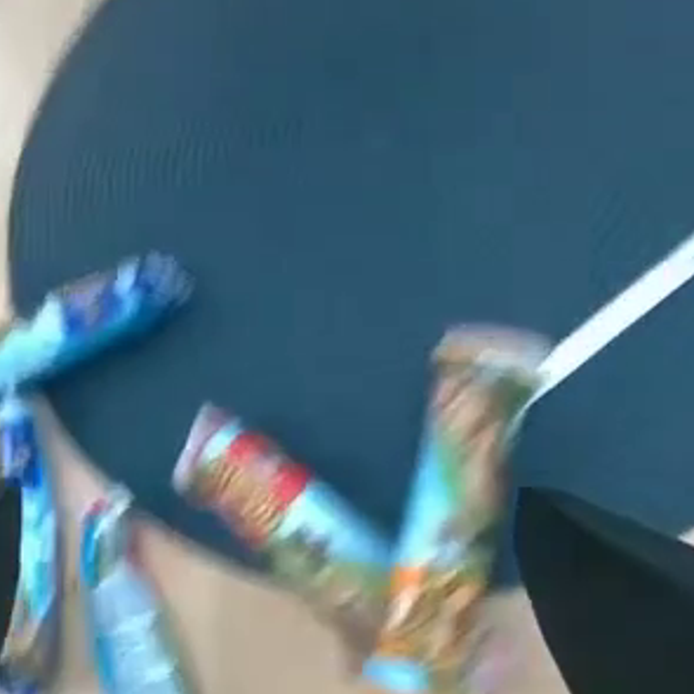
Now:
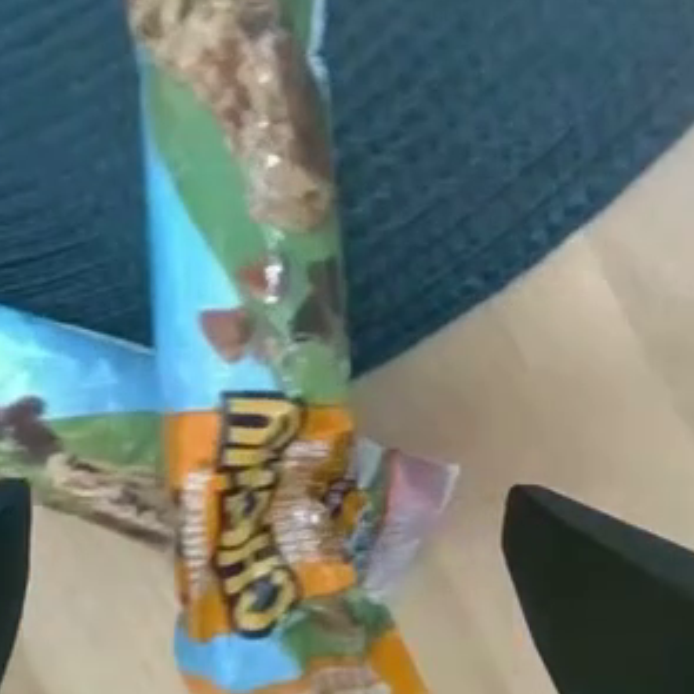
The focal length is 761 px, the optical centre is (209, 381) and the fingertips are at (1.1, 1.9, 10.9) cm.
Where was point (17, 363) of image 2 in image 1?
[326, 515]
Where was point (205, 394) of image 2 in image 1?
[420, 558]
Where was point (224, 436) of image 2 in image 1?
[423, 579]
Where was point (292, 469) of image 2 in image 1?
[447, 604]
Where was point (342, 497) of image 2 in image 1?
[463, 629]
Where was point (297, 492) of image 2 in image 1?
[446, 618]
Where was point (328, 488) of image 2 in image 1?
[459, 622]
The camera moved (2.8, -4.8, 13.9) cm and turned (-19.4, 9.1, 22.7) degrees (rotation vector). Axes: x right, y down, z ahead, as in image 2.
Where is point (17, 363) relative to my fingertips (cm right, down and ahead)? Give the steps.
Match in image 1: (326, 515)
Lens distortion: small
With the camera's turn undone = (326, 515) rotated by (19.4, -9.1, -22.7) degrees = (198, 229)
Parallax in x = 198 - 17 = 181 px
Pixels from centre = 198 - 209 = -11 px
Depth = (focal length × move right - pixels from centre × move ahead) / parallax = (761 × 2.8 - (-11) × 13.9) / 181 = (2130.8 - (-152.9)) / 181 = 2283.7 / 181 = 12.6 cm
Right of the camera = (x - centre x) × depth / focal length = (17 - 209) × 12.6 / 761 = -3.2 cm
Down from the camera = (y - centre y) × depth / focal length = (363 - 381) × 12.6 / 761 = -0.3 cm
Offset = (right, down, depth) - fingertips = (-3.2, -0.3, 12.6) - (1.1, 1.9, 10.9) = (-4.3, -2.2, 1.7) cm
Would closing now pinch that exact spot? no
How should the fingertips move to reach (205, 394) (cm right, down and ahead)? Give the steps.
Match in image 1: (420, 558)
Lens distortion: small
With the camera's turn undone = (420, 558) rotated by (19.4, -9.1, -22.7) degrees = (295, 233)
Parallax in y = 233 - 394 = -161 px
Pixels from centre = 233 - 381 = -148 px
Depth = (focal length × move down - pixels from centre × move ahead) / parallax = (761 × (-4.8) - (-148) × 13.9) / (-161) = (-3652.8 - (-2057.2)) / (-161) = -1595.6 / (-161) = 9.9 cm
Right of the camera = (x - centre x) × depth / focal length = (205 - 209) × 9.9 / 761 = -0.1 cm
Down from the camera = (y - centre y) × depth / focal length = (394 - 381) × 9.9 / 761 = 0.2 cm
Offset = (right, down, depth) - fingertips = (-0.1, 0.2, 9.9) - (1.1, 1.9, 10.9) = (-1.2, -1.7, -1.0) cm
Would closing now pinch that exact spot? no
